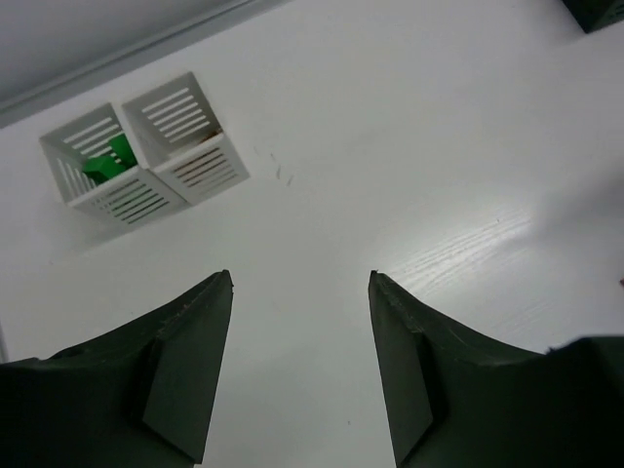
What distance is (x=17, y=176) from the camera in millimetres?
458

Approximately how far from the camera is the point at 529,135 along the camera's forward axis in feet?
1.423

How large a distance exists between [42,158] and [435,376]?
0.395 m

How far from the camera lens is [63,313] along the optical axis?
413 millimetres

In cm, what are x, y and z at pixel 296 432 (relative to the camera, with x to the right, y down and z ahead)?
(-1.8, 19.3, 37.1)

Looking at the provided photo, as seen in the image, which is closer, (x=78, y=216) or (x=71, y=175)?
(x=71, y=175)

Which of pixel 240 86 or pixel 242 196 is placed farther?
pixel 240 86

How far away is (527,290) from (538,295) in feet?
0.039

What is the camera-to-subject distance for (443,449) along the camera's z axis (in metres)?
0.072

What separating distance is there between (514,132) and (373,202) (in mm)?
183

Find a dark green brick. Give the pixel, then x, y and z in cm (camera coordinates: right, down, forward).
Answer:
(110, 161), at (-21.3, -7.6, 39.4)

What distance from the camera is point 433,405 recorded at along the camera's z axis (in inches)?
2.84

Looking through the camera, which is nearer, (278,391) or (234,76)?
(278,391)

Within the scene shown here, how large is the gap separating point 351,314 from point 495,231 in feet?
0.587

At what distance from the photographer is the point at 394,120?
448 mm

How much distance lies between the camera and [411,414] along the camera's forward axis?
88 millimetres

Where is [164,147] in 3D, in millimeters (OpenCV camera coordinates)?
(-174, -99, 436)

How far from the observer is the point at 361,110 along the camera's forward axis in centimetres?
45.3
